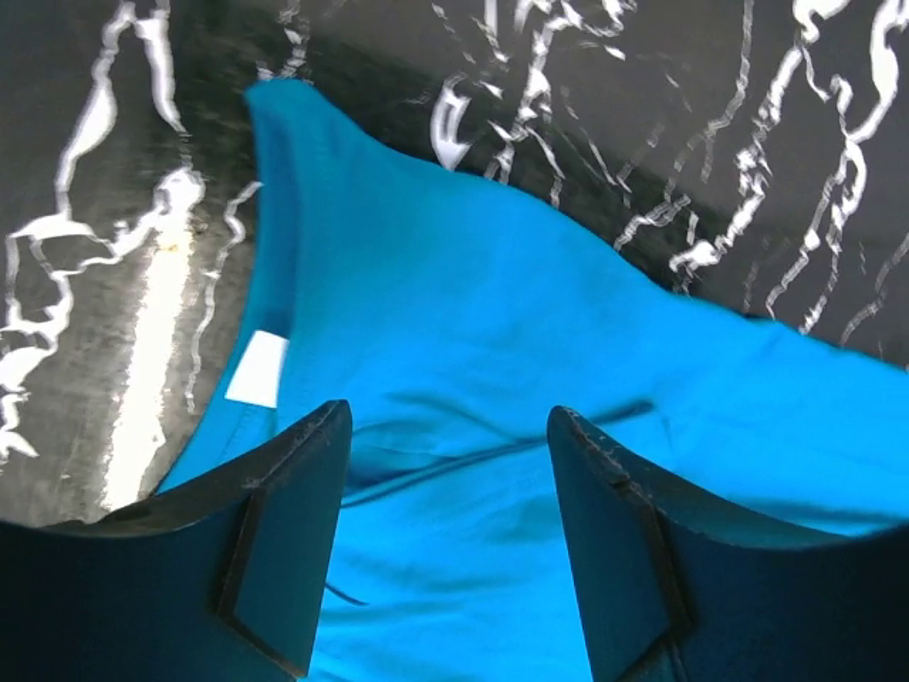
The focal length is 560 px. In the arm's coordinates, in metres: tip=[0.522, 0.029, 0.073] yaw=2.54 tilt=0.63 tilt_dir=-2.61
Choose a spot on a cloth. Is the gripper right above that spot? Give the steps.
Cloth: at (467, 328)
Where the gripper would land: (404, 352)
Offset right in the image ≈ 0.024 m
Offset up in the image ≈ 0.008 m
Image right, in the arm's axes = (cos(yaw), sin(yaw)) = (cos(2.54), sin(2.54)) = (-0.824, 0.566)
Image up, in the arm's axes = (-sin(yaw), cos(yaw)) = (-0.566, -0.824)
Move = offset right × image right + offset up × image up = 0.024 × (-0.824, 0.566) + 0.008 × (-0.566, -0.824) = (-0.024, 0.007) m
Goal = tip + move = (0.522, 0.029) + (-0.024, 0.007) = (0.498, 0.036) m
Length of the move = √((-0.024)² + 0.007²) = 0.025 m
Lined up (within 0.02 m)? 0.025 ≥ 0.02, so no
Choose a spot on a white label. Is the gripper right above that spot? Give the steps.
White label: at (260, 367)
Where the gripper would land: (404, 352)
Offset right in the image ≈ -0.050 m
Offset up in the image ≈ -0.001 m
Image right, in the arm's axes = (cos(yaw), sin(yaw)) = (cos(2.54), sin(2.54)) = (-0.824, 0.566)
Image up, in the arm's axes = (-sin(yaw), cos(yaw)) = (-0.566, -0.824)
Move = offset right × image right + offset up × image up = -0.050 × (-0.824, 0.566) + (-0.001) × (-0.566, -0.824) = (0.042, -0.027) m
Goal = tip + move = (0.522, 0.029) + (0.042, -0.027) = (0.564, 0.002) m
Length of the move = √(0.042² + (-0.027)²) = 0.050 m
Lined up (within 0.02 m)? 0.050 ≥ 0.02, so no
